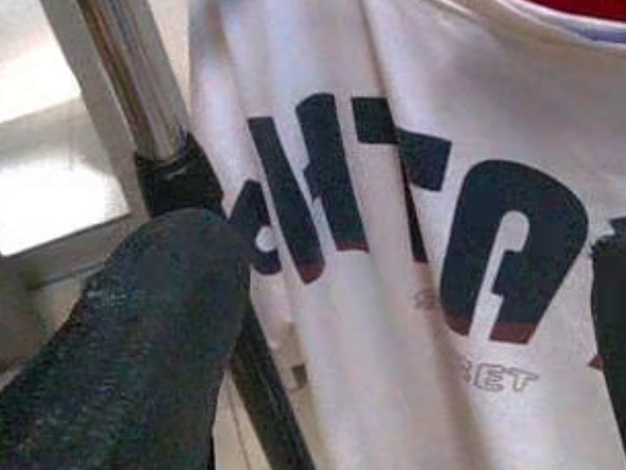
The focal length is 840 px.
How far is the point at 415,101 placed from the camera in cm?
38.1

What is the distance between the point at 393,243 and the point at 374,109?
3.36 inches

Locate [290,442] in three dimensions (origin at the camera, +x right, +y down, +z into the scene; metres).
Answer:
(-0.011, 0.108, 0.447)

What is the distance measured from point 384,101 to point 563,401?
19.5 cm

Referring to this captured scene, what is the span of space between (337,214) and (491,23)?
156 mm

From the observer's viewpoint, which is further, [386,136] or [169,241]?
[386,136]

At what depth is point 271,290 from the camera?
1.670 ft

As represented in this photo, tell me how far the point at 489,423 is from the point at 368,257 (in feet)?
0.382

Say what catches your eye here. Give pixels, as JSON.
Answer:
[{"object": "white T-shirt", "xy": [581, 230]}]

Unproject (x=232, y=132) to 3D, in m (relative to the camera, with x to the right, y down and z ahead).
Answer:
(-0.042, -0.056, 0.455)

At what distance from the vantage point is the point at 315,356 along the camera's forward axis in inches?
20.59

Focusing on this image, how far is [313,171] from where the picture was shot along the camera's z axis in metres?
0.448

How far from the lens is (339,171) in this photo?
44.5 centimetres

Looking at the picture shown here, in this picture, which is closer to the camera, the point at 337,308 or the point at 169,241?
the point at 169,241

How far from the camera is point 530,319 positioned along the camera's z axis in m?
0.434

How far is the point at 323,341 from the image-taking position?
0.517m

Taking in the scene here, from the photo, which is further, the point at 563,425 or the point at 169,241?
the point at 563,425

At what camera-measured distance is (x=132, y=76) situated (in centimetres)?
31.1
